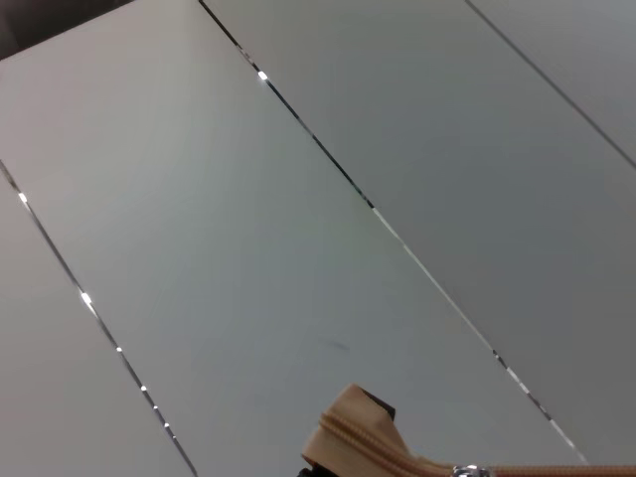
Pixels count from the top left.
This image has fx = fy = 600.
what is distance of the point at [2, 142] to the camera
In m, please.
That's 0.889 meters.

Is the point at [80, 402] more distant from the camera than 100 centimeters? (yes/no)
no

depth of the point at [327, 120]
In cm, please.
About 93.0 centimeters from the camera.

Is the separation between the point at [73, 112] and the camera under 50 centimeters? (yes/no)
no

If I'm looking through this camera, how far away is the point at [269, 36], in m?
I'd say 0.977 meters.

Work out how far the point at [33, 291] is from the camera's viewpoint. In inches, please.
31.6 inches.

